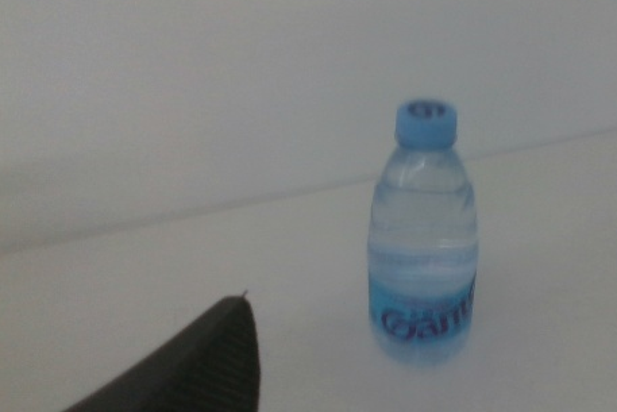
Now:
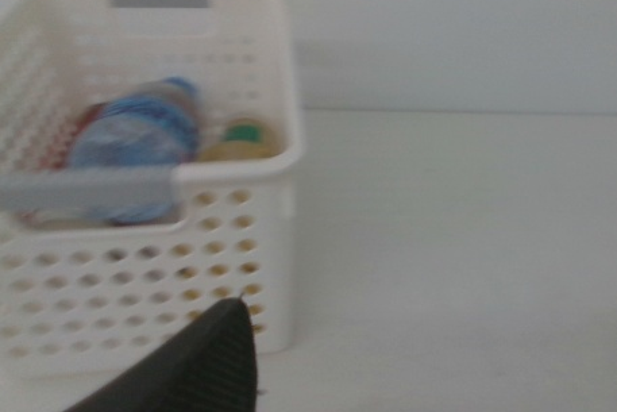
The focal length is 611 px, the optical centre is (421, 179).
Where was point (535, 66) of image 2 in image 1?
[314, 146]
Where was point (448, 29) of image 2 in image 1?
[190, 123]
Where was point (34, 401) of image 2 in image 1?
out of view
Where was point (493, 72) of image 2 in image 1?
[264, 162]
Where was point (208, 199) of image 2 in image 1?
out of view
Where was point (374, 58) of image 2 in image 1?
[96, 177]
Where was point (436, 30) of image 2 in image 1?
[174, 127]
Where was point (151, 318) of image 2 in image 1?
out of view
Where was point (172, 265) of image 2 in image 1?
out of view
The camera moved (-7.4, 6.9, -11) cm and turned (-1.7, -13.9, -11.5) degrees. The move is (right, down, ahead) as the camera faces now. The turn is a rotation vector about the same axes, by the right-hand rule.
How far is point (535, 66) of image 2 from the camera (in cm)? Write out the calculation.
In image 1: (314, 146)
Lens distortion: small
Without the rotation = (314, 146) rotated by (1.7, 13.9, 11.5) degrees = (473, 123)
Parallax in x = 473 - 535 = -62 px
Pixels from centre = 473 - 421 = 52 px
Depth = (focal length × move right - pixels from centre × move ahead) / parallax = (611 × (-7.4) - 52 × (-11)) / (-62) = (-4521.4 - (-572)) / (-62) = -3949.4 / (-62) = 63.7 cm
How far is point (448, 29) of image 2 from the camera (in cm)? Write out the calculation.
In image 1: (190, 123)
Lens distortion: small
Without the rotation = (190, 123) rotated by (1.7, 13.9, 11.5) degrees = (363, 80)
Parallax in x = 363 - 448 = -85 px
Pixels from centre = 363 - 421 = -58 px
Depth = (focal length × move right - pixels from centre × move ahead) / parallax = (611 × (-7.4) - (-58) × (-11)) / (-85) = (-4521.4 - 638) / (-85) = -5159.4 / (-85) = 60.7 cm
